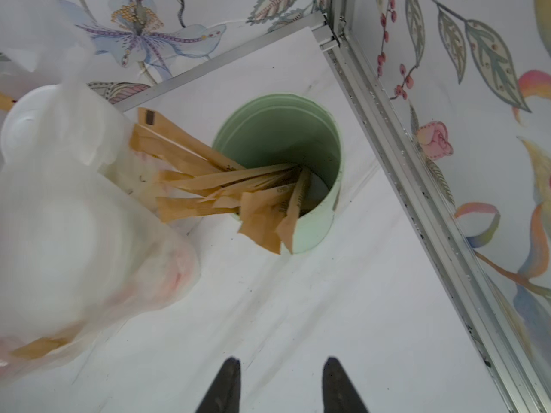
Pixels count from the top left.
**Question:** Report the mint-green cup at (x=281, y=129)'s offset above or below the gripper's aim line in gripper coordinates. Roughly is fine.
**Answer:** up 3 centimeters

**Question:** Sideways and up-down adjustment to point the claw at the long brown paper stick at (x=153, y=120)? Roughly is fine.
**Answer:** left 8 centimeters, up 6 centimeters

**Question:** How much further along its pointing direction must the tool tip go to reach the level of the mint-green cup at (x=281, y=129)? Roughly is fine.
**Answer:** 22 centimeters

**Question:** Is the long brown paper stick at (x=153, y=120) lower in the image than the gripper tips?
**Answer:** no

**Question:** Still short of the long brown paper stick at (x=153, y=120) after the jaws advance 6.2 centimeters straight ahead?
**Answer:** yes

